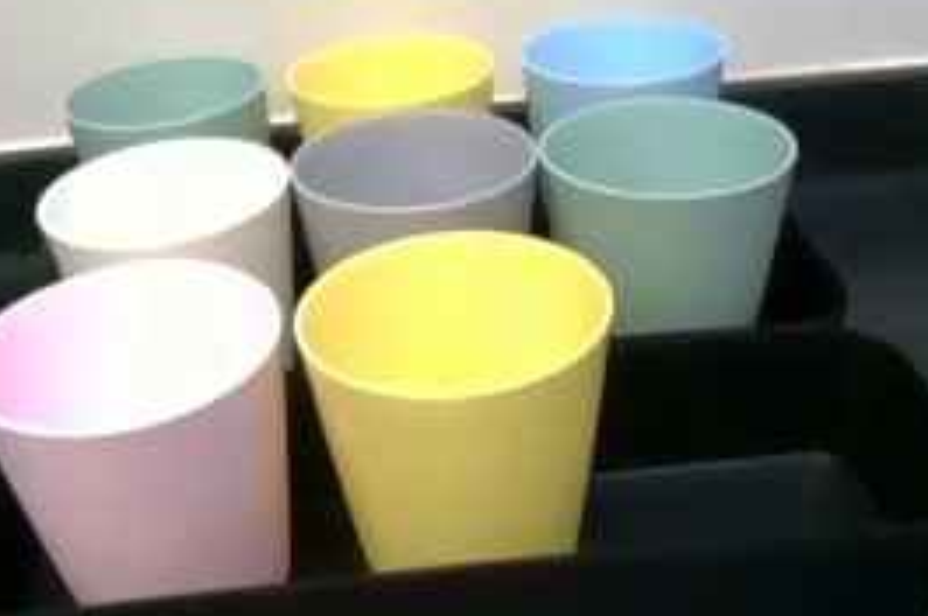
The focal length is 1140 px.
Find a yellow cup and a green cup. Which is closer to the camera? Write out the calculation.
Yellow cup: pixel (453, 323), depth ≈ 29.7 cm
Green cup: pixel (663, 166), depth ≈ 37.9 cm
Comparison: 29.7 < 37.9
Answer: yellow cup
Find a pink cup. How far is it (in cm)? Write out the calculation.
Position in the image: (120, 372)
Edge pixels: (111, 268), (148, 591)
Span in the image = √((148 − 111)² + (591 − 268)²) = 325 px
Physical span ≈ 8.0 cm
Depth = focal length × physical span / span in the image = 1140 × 8.0 / 325 = 28.1 cm
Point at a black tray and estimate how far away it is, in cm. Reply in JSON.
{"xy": [789, 474], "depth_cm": 34.5}
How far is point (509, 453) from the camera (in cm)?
24.6
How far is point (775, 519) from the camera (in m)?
0.329
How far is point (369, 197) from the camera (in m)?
0.381
